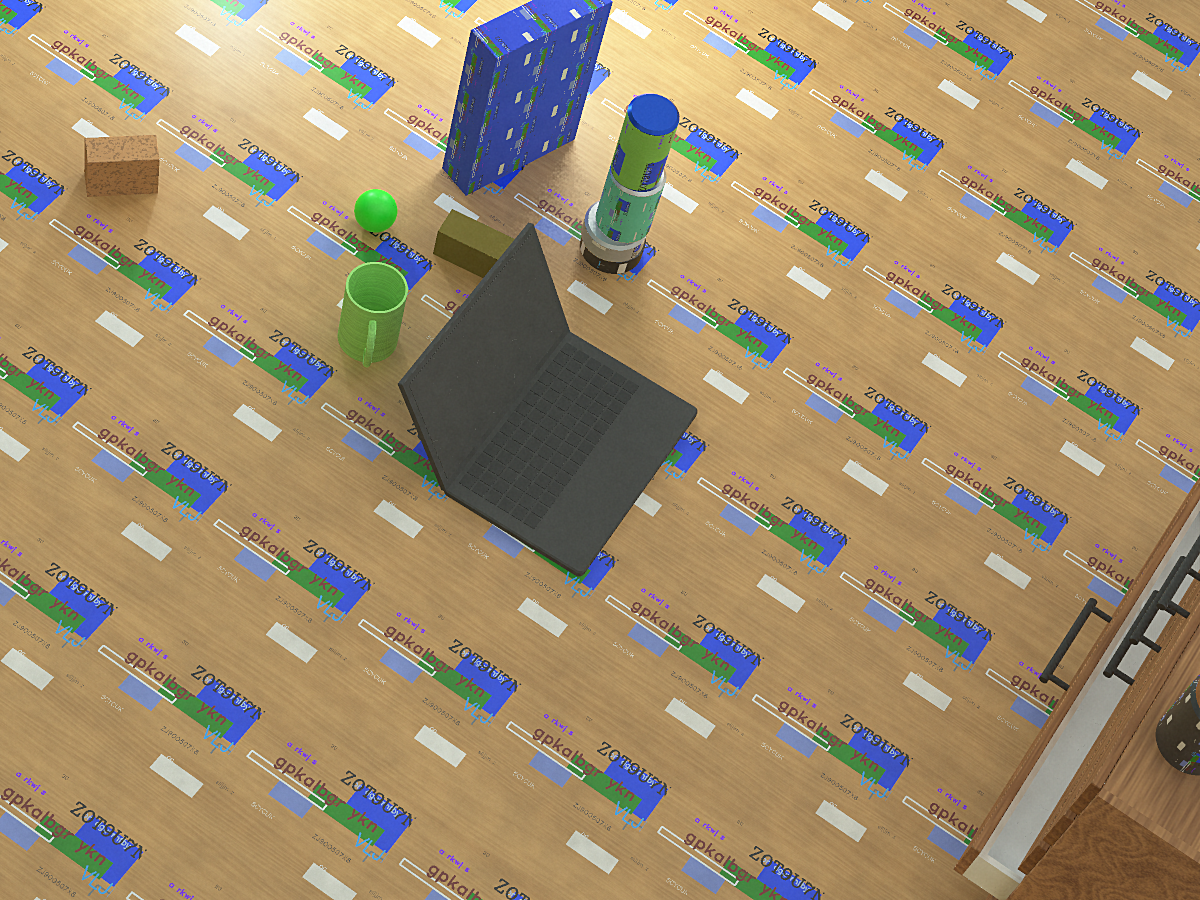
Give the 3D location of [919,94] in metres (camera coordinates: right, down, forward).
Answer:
(0.460, -0.511, 3.602)

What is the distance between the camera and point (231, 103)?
3370 mm

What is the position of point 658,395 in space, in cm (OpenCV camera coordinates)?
(7.6, -7.0, 323.6)

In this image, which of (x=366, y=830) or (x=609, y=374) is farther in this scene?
(x=609, y=374)

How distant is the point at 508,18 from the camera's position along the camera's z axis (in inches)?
124.31

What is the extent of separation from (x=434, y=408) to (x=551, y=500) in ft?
0.647

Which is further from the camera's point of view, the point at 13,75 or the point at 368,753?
the point at 13,75

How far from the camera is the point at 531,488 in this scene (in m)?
3.127

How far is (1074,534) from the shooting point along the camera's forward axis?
325.5cm

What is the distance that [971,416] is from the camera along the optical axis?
10.903 feet

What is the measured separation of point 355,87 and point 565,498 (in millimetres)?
692

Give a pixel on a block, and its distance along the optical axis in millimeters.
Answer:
[470, 243], 3257 millimeters

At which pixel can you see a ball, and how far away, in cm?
(375, 210), 325.8 cm

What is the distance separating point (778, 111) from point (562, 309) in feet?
1.698

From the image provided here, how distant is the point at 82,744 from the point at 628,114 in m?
1.006

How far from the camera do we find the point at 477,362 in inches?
122.07

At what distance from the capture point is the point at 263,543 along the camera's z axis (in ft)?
9.954

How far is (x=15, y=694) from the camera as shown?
2.875 m
